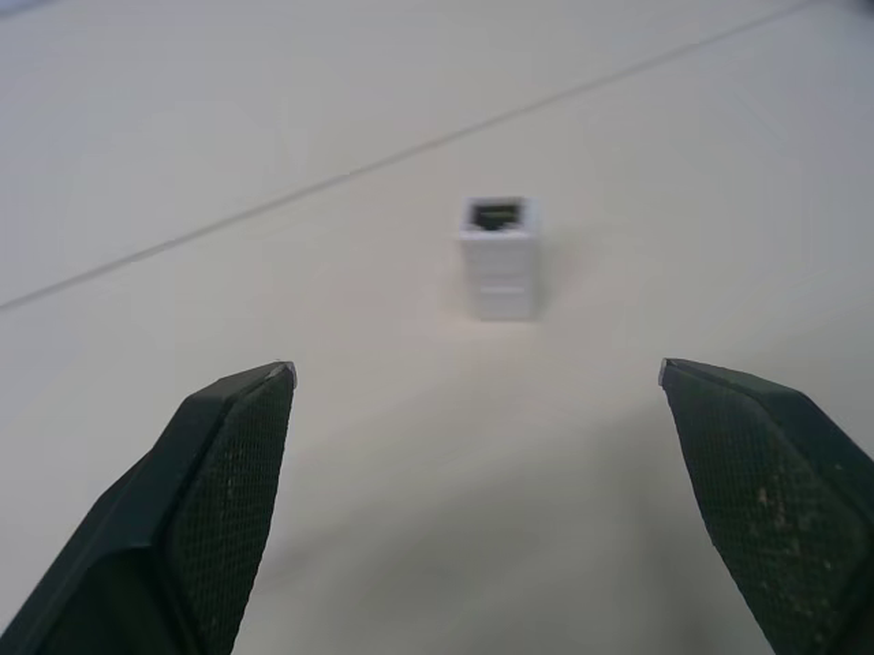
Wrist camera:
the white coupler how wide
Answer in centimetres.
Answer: 2.1
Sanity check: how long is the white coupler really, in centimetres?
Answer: 3.6
